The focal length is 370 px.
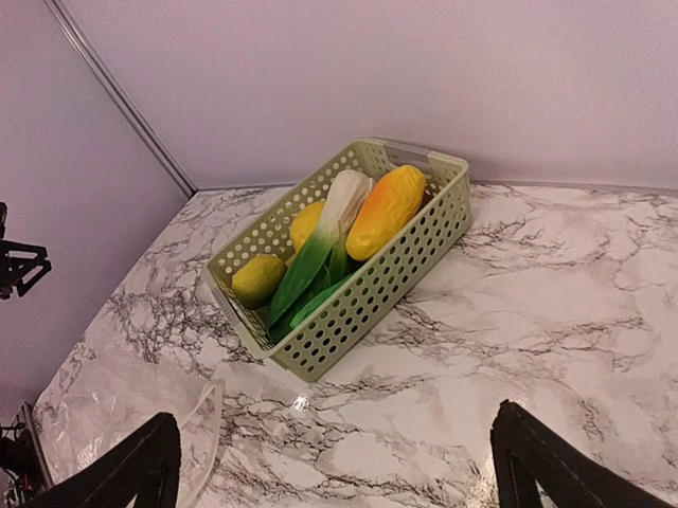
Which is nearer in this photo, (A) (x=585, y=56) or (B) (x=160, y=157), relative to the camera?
(A) (x=585, y=56)

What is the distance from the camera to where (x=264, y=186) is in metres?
0.75

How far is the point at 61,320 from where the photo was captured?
2.340ft

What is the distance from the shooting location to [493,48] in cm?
33.2

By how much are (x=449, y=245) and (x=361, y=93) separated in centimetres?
24.3

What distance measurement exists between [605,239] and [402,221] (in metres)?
0.23

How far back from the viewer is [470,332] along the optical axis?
325 millimetres

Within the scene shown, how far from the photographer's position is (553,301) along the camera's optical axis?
303 mm

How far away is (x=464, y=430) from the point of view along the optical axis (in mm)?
266

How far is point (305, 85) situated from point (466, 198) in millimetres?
298

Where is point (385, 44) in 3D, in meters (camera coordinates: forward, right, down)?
(0.399, 0.067, -0.255)

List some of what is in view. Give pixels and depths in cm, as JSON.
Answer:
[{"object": "basket", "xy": [371, 302], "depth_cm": 35.8}]

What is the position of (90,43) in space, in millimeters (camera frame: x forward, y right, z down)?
(673, -599, -518)

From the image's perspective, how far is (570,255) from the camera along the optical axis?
1.062ft

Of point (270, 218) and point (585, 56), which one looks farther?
point (270, 218)

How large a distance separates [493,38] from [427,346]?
0.33m

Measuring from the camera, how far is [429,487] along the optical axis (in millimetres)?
244

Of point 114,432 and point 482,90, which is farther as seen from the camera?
point 114,432
